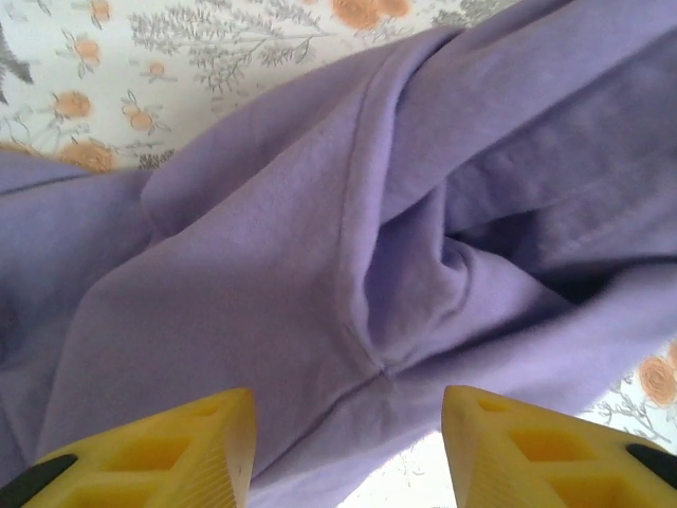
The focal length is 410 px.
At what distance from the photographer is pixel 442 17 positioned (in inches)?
15.31

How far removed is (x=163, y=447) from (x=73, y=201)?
182mm

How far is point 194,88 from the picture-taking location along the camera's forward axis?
10.99 inches

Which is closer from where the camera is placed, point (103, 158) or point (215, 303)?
point (215, 303)

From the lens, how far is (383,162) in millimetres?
112

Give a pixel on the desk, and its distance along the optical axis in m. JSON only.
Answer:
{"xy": [159, 54], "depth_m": 0.279}

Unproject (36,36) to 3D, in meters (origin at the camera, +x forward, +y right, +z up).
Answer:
(0.255, -0.191, 0.136)

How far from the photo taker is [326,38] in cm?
33.3

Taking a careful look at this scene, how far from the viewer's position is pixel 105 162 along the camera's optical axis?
0.802 feet

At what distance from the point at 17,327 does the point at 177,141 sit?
0.452ft

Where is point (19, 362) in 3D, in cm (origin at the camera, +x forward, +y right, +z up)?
(17.9, -14.2, -4.7)

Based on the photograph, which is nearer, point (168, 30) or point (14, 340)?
point (14, 340)

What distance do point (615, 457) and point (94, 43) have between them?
33.3 centimetres

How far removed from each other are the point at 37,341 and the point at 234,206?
12.7 centimetres

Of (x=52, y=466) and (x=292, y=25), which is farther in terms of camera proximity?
(x=292, y=25)

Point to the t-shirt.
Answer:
[316,233]

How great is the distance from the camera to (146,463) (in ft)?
0.240

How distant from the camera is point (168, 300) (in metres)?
0.152

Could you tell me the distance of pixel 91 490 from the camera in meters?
0.059
